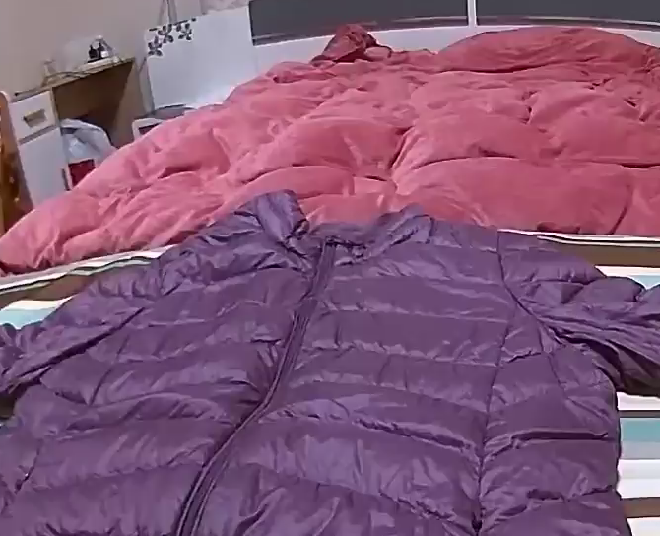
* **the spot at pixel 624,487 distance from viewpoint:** 0.273 m
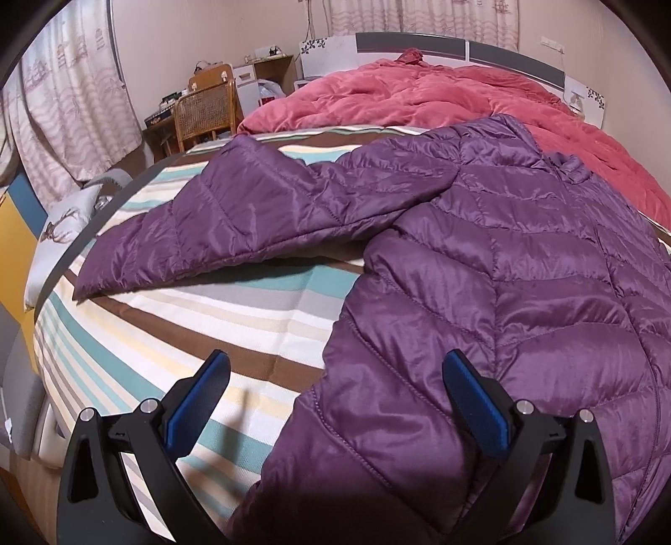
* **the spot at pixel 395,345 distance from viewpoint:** 0.115 m
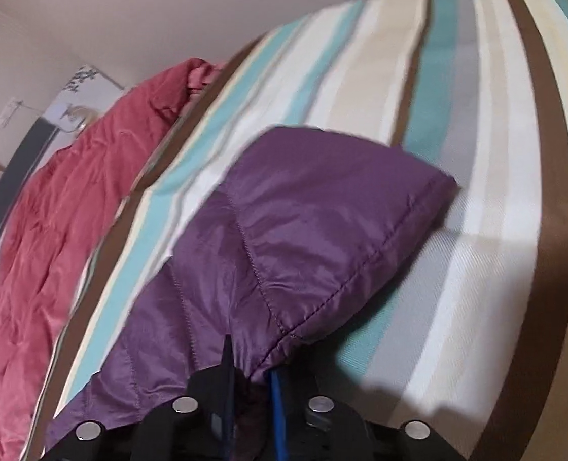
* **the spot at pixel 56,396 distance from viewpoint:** 0.227 m
